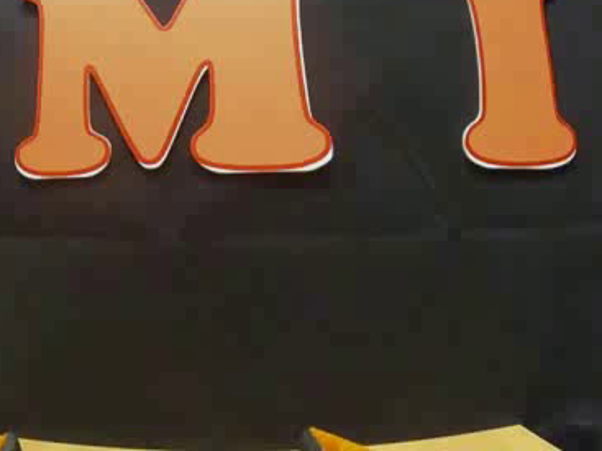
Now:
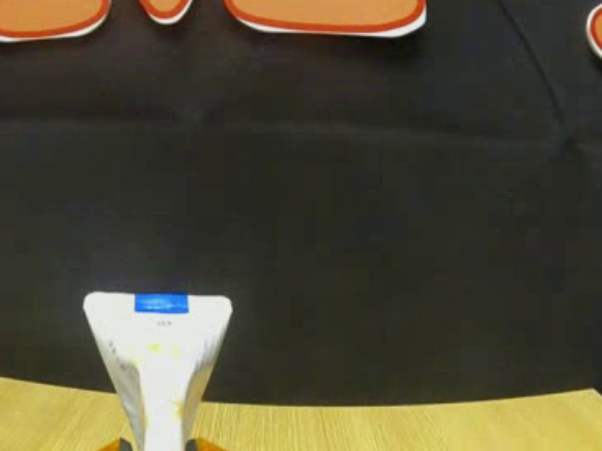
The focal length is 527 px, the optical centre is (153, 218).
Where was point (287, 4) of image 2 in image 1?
[234, 152]
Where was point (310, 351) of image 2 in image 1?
[269, 405]
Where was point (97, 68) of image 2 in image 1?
[100, 198]
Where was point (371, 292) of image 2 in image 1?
[311, 356]
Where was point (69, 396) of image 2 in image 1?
[75, 450]
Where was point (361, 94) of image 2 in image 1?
[290, 212]
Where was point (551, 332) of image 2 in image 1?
[468, 377]
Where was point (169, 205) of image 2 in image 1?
[156, 299]
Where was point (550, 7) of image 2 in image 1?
[432, 128]
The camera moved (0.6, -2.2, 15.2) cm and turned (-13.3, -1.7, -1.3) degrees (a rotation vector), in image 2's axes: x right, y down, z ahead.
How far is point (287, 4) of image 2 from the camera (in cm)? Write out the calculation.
Same point in image 1: (234, 152)
Lens distortion: too large to triangulate
Depth by eye ≈ 33.7 cm
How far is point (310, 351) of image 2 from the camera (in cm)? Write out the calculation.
Same point in image 1: (269, 405)
Lens distortion: too large to triangulate
Depth by eye ≈ 42.8 cm
